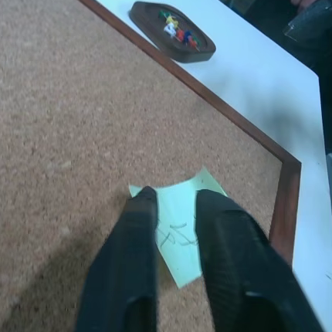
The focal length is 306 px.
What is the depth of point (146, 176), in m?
0.17
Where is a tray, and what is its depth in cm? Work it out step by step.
Location: (150, 26)
Opposite edges: (139, 1), (202, 60)
Size in pixels = √((202 − 139)² + (60 − 1)²) = 86 px
Physical size ≈ 9.7 cm
Depth = focal length × physical size / size in pixels = 306 × 9.7 / 86 = 34.5 cm
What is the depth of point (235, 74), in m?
0.36
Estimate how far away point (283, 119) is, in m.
0.35
